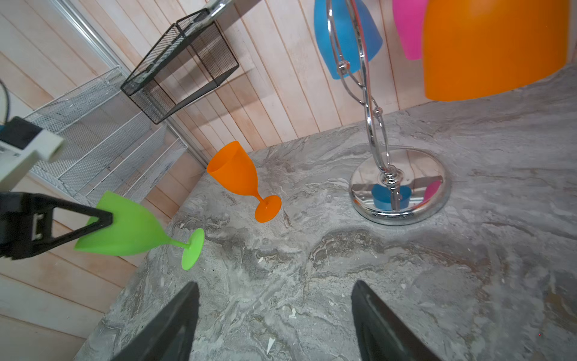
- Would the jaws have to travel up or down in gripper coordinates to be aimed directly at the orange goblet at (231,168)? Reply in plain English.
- It's down.
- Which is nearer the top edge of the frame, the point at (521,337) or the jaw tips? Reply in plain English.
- The jaw tips are closer to the top edge than the point at (521,337).
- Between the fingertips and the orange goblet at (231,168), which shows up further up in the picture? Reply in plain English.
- The orange goblet at (231,168) is further up in the picture.
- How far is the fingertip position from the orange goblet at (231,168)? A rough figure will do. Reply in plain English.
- 30 centimetres.
